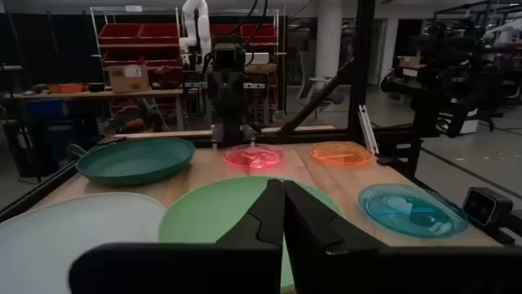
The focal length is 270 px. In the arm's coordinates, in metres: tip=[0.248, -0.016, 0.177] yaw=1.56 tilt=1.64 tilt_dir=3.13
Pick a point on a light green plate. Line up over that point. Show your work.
Light green plate: at (204, 215)
Spot straight below the gripper: below the picture
Gap right in the picture ≈ -0.103 m
Gap up in the picture ≈ 0.264 m
Picture right, in the arm's axes = (cos(yaw), sin(yaw)) = (cos(1.56), sin(1.56)) = (0.011, 1.000)
Picture up, in the arm's axes = (-sin(yaw), cos(yaw)) = (-1.000, 0.011)
Move = gap right × picture right + gap up × picture up = -0.103 × (0.011, 1.000) + 0.264 × (-1.000, 0.011) = (-0.265, -0.100) m
New position = tip + move = (0.248, -0.016) + (-0.265, -0.100) = (-0.017, -0.116) m
Length of the move = √((-0.265)² + (-0.100)²) = 0.283 m
Lined up to begin with (within 0.02 m)? 0.283 ≥ 0.02, so no
